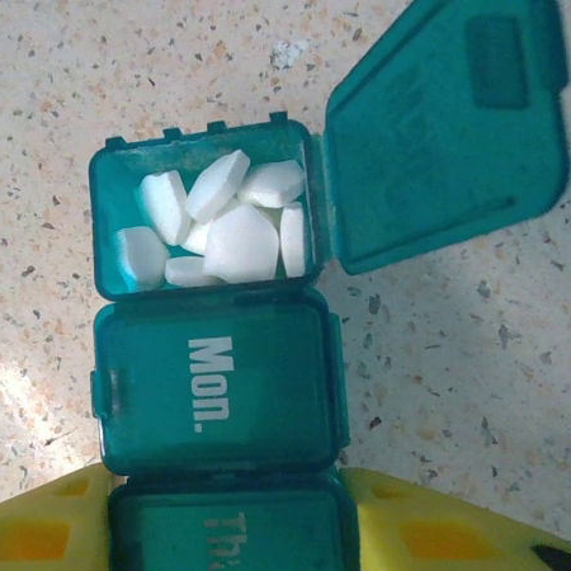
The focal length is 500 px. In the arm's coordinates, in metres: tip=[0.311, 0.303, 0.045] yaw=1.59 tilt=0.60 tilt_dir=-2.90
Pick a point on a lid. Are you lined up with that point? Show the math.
Lid: pixel (208, 386)
Going straight down, the gripper lands at: (236, 494)
Offset right in the picture ≈ -0.002 m
Offset up in the picture ≈ 0.020 m
Picture right, in the arm's axes = (cos(yaw), sin(yaw)) = (cos(1.59), sin(1.59)) = (-0.019, 1.000)
Picture up, in the arm's axes = (-sin(yaw), cos(yaw)) = (-1.000, -0.019)
Move = offset right · picture right + offset up · picture up = -0.002 · (-0.019, 1.000) + 0.020 · (-1.000, -0.019) = (-0.020, -0.002) m
Goal = tip + move = (0.311, 0.303) + (-0.020, -0.002) = (0.291, 0.301) m
Distance to move = √((-0.020)² + (-0.002)²) = 0.02010 m
Lined up (within 0.02 m)? 0.02010 ≥ 0.02, so no
